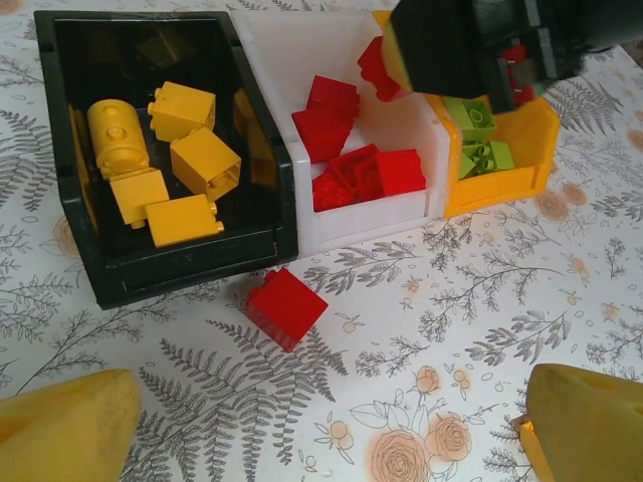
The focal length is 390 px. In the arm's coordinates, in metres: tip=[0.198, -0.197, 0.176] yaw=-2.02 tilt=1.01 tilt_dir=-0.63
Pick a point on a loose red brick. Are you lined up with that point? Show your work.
Loose red brick: pixel (286, 306)
Going straight down, the gripper lands at: (255, 434)
Offset right in the image ≈ 0.010 m
Offset up in the image ≈ 0.069 m
Image right, in the arm's axes = (cos(yaw), sin(yaw)) = (cos(-2.02), sin(-2.02)) = (-0.434, -0.901)
Image up, in the arm's axes = (-sin(yaw), cos(yaw)) = (0.901, -0.434)
Move = offset right × image right + offset up × image up = 0.010 × (-0.434, -0.901) + 0.069 × (0.901, -0.434) = (0.058, -0.039) m
Target = tip + move = (0.198, -0.197) + (0.058, -0.039) = (0.256, -0.236) m
Length of the move = √(0.058² + (-0.039)²) = 0.070 m
Lined up (within 0.02 m)? 0.070 ≥ 0.02, so no
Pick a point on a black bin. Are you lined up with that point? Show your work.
Black bin: pixel (181, 262)
Going straight down, the gripper lands at: (255, 434)
Offset right in the image ≈ -0.054 m
Offset up in the image ≈ 0.087 m
Image right, in the arm's axes = (cos(yaw), sin(yaw)) = (cos(-2.02), sin(-2.02)) = (-0.434, -0.901)
Image up, in the arm's axes = (-sin(yaw), cos(yaw)) = (0.901, -0.434)
Move = offset right × image right + offset up × image up = -0.054 × (-0.434, -0.901) + 0.087 × (0.901, -0.434) = (0.102, 0.011) m
Target = tip + move = (0.198, -0.197) + (0.102, 0.011) = (0.300, -0.186) m
Length of the move = √(0.102² + 0.011²) = 0.103 m
Lined up (within 0.02 m)? 0.103 ≥ 0.02, so no
